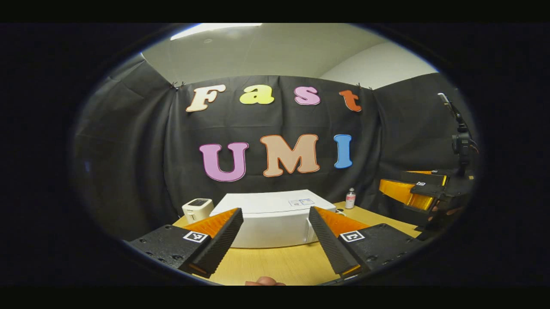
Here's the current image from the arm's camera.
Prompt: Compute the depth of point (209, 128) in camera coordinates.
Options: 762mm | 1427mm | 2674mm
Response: 762mm

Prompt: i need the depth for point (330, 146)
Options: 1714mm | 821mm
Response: 821mm

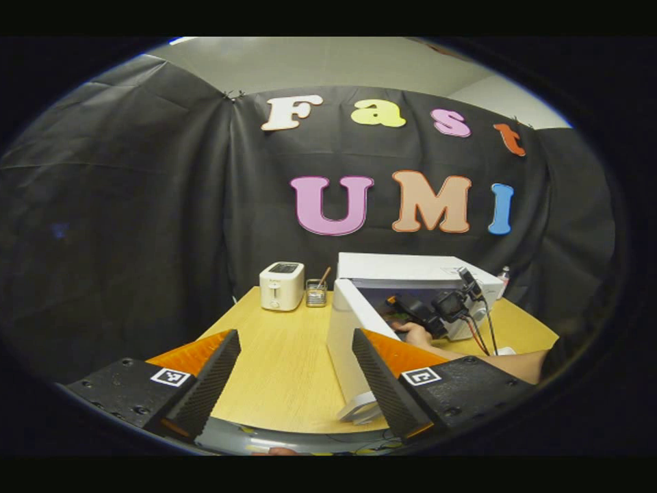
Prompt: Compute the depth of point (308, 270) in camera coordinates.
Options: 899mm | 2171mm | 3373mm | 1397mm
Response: 899mm

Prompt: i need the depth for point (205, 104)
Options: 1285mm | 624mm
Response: 624mm

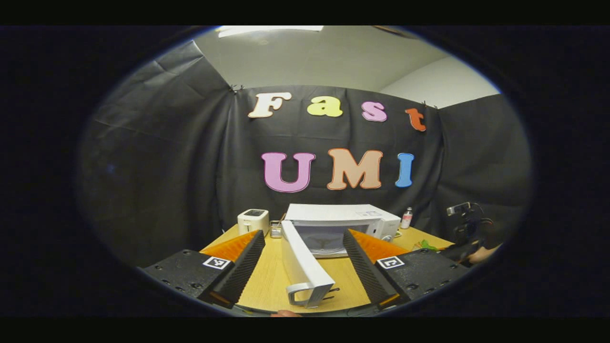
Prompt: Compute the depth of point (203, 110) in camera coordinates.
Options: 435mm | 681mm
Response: 681mm

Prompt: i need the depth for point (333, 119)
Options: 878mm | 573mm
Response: 878mm

